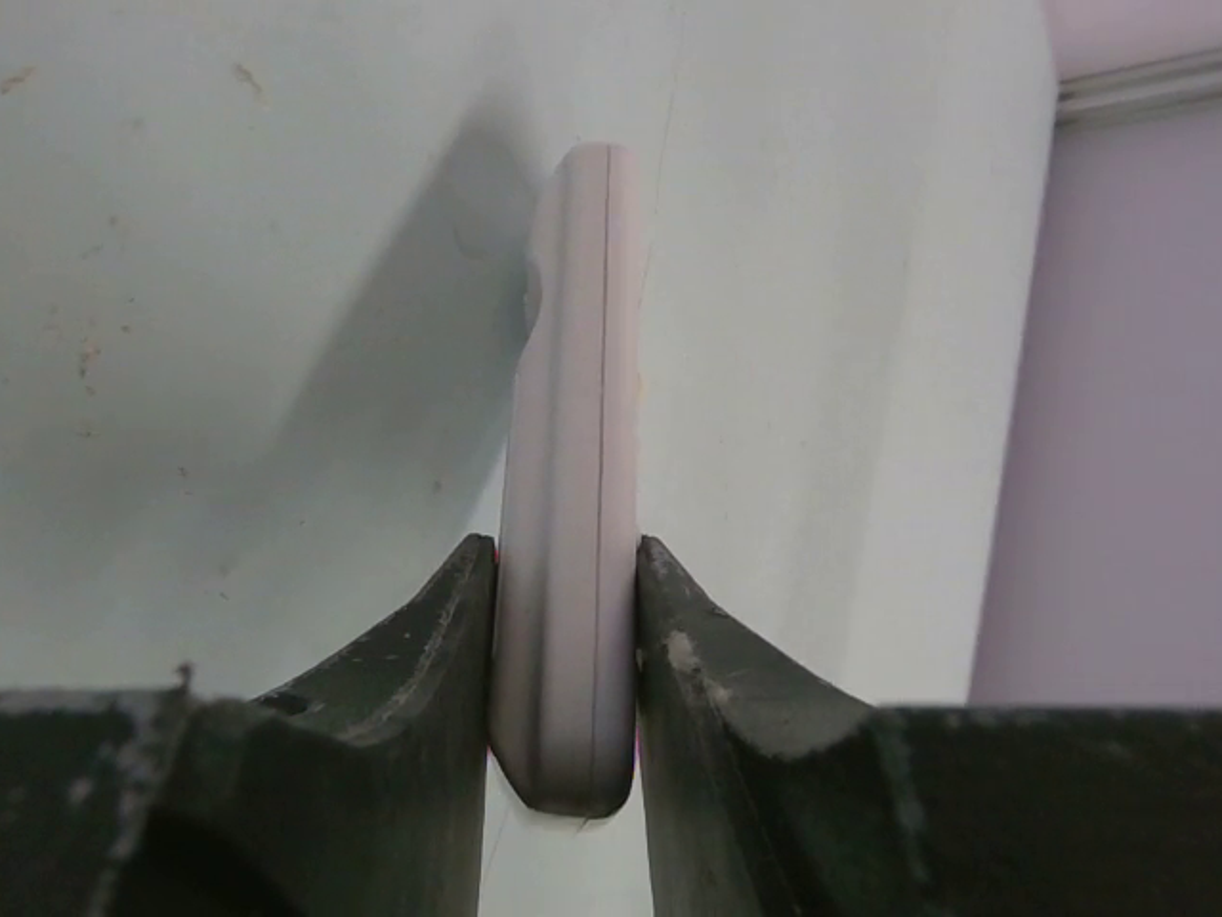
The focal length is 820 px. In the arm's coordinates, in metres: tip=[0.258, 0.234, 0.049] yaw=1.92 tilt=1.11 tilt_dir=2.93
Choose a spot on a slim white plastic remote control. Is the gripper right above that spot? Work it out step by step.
Slim white plastic remote control: at (568, 539)
Where the gripper would land: (421, 537)
Gap right in the image ~ -0.017 m (measured parallel to the ground, though from here the point appears right of the landing spot)
Gap up in the image ~ 0.006 m
Image right, in the arm's axes = (cos(yaw), sin(yaw)) = (cos(1.92), sin(1.92)) = (-0.342, 0.940)
Image up, in the arm's axes = (-sin(yaw), cos(yaw)) = (-0.940, -0.342)
Move = gap right * image right + gap up * image up = -0.017 * (-0.342, 0.940) + 0.006 * (-0.940, -0.342) = (0.000, -0.018) m
Target = tip + move = (0.258, 0.234) + (0.000, -0.018) = (0.258, 0.216) m
Length of the move = sqrt(0.000**2 + (-0.018)**2) = 0.018 m
Lined up (within 0.02 m)? 0.018 < 0.02, so yes
